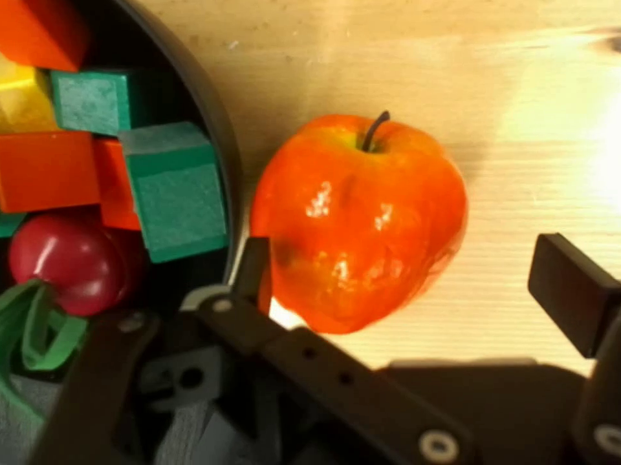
Operator: how far is the spot at (276,94) from the toys at (43,172) in real life
Tell me briefly.
Robot: 4.4 inches
Operator: Determine the distance from the bowl at (218,123) to the apple toy at (359,219). Tell me briefly.
Robot: Around 2.7 inches, point to point.
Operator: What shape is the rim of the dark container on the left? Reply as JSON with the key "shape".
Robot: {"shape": "round"}
Operator: What is the depth value of the bowl at (218,123)? Tell me briefly.
Robot: It's 7.4 inches away.
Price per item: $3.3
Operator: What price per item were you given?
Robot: The price per item is $3.3.
Operator: Could you check which is nearer to the camera, the toys at (43,172) or the spot at (268,324)? Tell me briefly.
Robot: The spot at (268,324), it seems.
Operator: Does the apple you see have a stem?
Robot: Yes, the apple has a dark stem.
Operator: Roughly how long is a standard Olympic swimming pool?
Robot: 50 metres
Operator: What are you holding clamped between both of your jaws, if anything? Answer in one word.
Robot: Nothing
